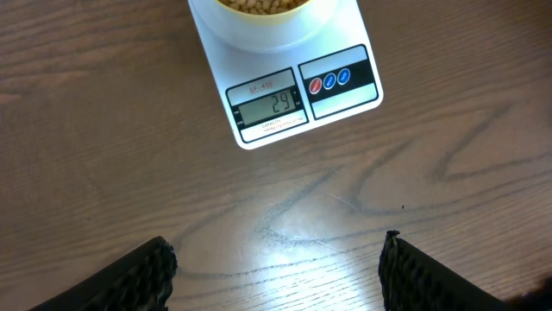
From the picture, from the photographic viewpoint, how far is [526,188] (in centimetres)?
29.2

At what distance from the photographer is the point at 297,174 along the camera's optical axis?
29.0 cm

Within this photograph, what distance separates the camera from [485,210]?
0.293 metres

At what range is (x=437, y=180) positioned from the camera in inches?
11.48

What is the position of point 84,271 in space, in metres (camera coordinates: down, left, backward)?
(0.121, 0.205, -0.292)

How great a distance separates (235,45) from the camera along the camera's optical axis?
0.850ft

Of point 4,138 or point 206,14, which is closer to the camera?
point 206,14

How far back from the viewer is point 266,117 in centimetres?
27.0

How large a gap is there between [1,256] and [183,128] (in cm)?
23.3

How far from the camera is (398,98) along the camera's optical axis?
28.9cm

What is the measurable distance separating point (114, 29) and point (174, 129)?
0.390 ft

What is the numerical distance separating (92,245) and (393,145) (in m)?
0.331

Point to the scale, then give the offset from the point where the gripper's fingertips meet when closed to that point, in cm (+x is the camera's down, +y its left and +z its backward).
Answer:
(285,86), offset (-10.0, -0.7, -17.2)

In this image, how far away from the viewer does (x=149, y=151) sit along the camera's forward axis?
288mm

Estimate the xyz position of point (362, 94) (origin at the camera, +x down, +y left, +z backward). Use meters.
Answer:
(-0.060, -0.081, -0.272)

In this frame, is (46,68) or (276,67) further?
(46,68)

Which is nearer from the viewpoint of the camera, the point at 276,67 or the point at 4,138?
the point at 276,67

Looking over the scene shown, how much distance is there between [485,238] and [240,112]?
28.7 cm
